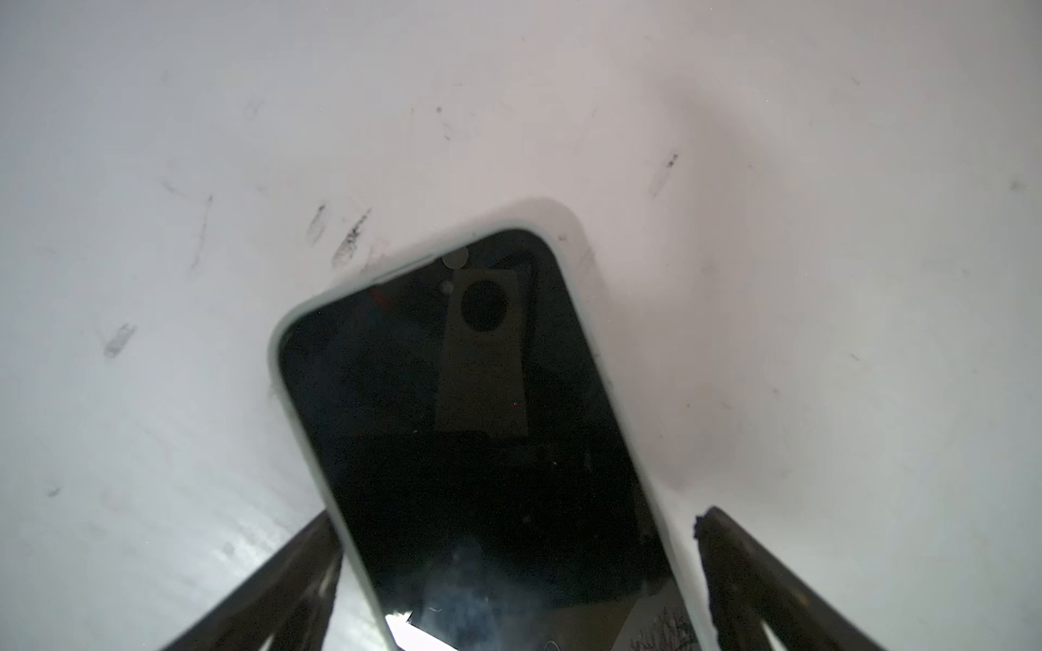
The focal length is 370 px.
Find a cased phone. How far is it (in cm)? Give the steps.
Location: (480, 422)
Edges: (341, 533), (620, 430)
Size in the image = sqrt((620 - 341)^2 + (533 - 430)^2) = 297 px
Physical size: about 7.4 cm
Distance = focal length * physical size / size in the image = 370 * 7.4 / 297 = 9.2 cm
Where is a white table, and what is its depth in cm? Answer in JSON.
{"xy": [168, 140], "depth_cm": 8.6}
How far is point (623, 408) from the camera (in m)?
0.098
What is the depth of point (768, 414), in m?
0.102
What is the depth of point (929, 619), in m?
0.109
